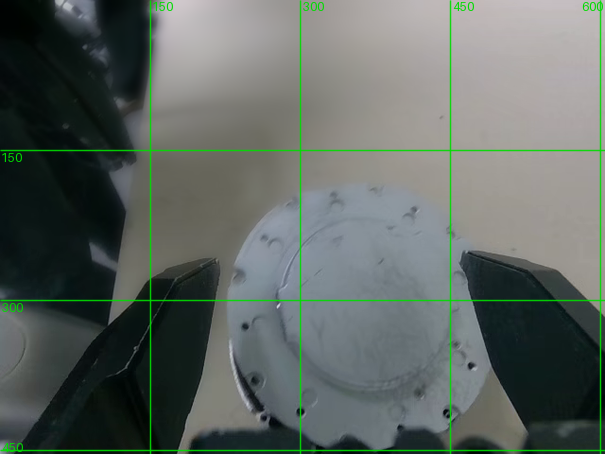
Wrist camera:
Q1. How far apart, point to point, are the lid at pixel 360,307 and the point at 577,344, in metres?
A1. roughly 0.061 m

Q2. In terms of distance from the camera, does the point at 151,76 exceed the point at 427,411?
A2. yes

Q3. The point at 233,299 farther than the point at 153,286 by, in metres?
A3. roughly 0.046 m

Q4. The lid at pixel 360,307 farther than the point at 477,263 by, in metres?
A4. roughly 0.022 m

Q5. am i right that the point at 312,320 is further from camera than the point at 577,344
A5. yes

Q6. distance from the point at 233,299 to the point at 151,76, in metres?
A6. roughly 0.272 m

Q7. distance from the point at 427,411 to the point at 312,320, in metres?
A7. roughly 0.042 m

